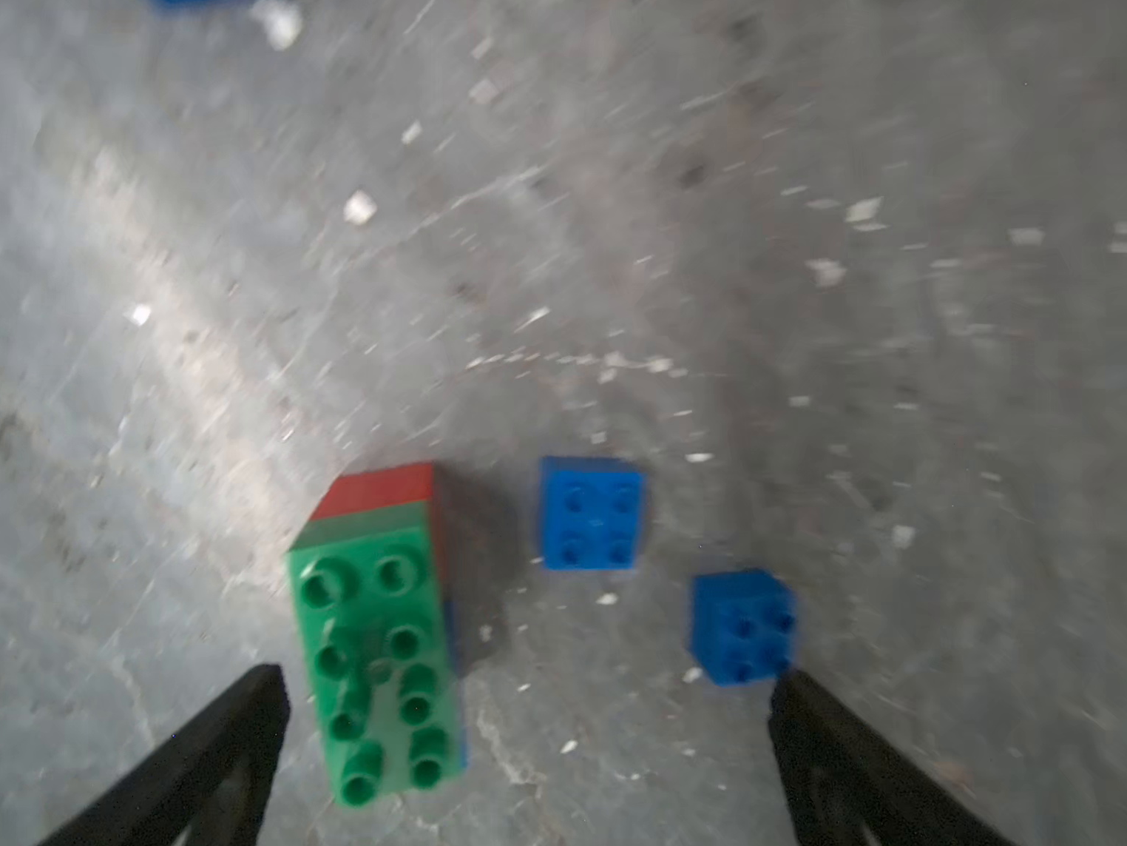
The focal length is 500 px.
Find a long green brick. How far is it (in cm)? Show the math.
Pixel: (378, 654)
Edge pixels: (307, 668), (448, 643)
Apparent size = √((448 - 307)² + (668 - 643)²) = 143 px
Physical size ≈ 3.2 cm
Depth = focal length × physical size / apparent size = 500 × 3.2 / 143 = 11.2 cm
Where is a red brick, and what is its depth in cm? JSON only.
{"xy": [381, 490], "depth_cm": 14.7}
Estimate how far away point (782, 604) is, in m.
0.18
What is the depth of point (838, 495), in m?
0.20
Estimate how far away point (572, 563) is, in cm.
16.2
